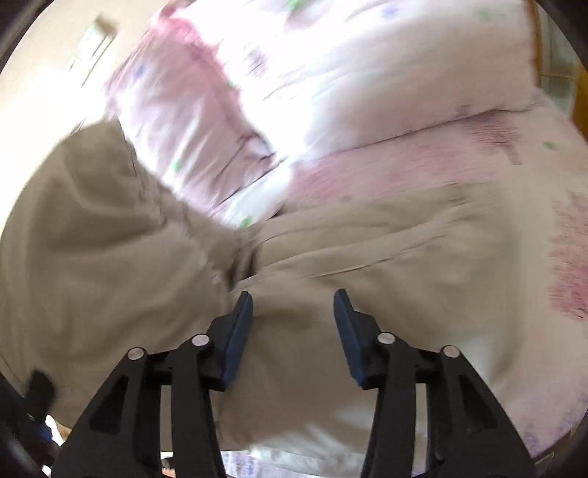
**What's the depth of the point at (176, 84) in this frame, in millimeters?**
Approx. 275 millimeters.

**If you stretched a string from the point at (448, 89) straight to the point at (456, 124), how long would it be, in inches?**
Approx. 2.8 inches.

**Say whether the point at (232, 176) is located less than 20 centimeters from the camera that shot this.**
No.

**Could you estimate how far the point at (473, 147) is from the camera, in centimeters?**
Approx. 20.6 centimeters.

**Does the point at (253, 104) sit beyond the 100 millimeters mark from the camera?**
Yes.

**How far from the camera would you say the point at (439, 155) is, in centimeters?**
Approx. 22.2 centimeters.

